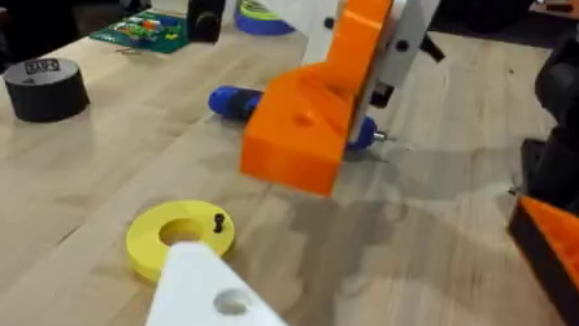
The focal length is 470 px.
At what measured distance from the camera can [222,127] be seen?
0.578 meters

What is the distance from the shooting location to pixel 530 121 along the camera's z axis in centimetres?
62.9

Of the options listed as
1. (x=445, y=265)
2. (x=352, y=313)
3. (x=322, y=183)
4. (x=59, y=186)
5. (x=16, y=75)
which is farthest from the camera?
(x=16, y=75)

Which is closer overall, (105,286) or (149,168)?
(105,286)

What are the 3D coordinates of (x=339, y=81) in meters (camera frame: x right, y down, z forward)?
(0.022, -0.036, 0.209)

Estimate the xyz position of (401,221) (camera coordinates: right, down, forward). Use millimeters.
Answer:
(106, 55, 442)

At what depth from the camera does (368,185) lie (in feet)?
1.612

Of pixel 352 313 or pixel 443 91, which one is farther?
pixel 443 91

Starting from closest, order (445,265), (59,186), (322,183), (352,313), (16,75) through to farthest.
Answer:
(322,183), (352,313), (445,265), (59,186), (16,75)

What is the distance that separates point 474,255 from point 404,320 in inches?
4.15

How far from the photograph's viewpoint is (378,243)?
0.416 metres

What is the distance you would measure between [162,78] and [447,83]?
423 millimetres

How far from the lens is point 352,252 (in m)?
0.404

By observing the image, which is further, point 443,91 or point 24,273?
point 443,91

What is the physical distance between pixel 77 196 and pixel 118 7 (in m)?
1.876

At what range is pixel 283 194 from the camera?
1.547 ft

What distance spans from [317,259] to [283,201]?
0.082m

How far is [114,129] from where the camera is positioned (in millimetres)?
563

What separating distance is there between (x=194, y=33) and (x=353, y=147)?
231mm

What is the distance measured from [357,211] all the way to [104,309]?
238 millimetres

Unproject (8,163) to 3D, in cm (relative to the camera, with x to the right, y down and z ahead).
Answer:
(-29.2, 0.0, 49.5)

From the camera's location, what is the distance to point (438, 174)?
0.514 m

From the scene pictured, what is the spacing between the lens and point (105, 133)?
55.4 cm
